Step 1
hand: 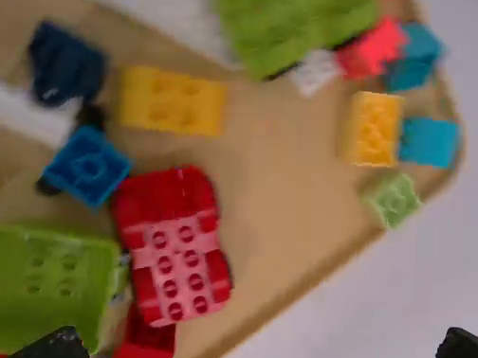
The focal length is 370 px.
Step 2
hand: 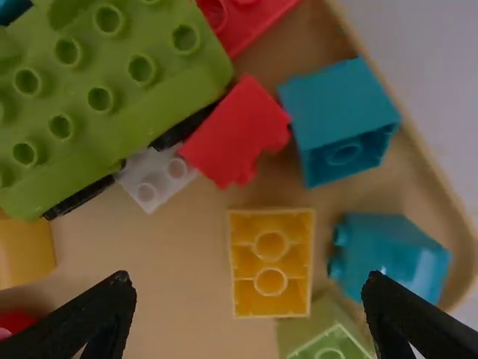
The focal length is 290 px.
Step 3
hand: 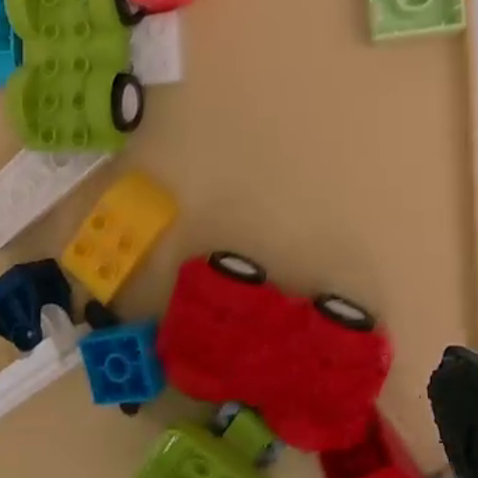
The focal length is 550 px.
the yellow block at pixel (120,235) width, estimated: 34 mm
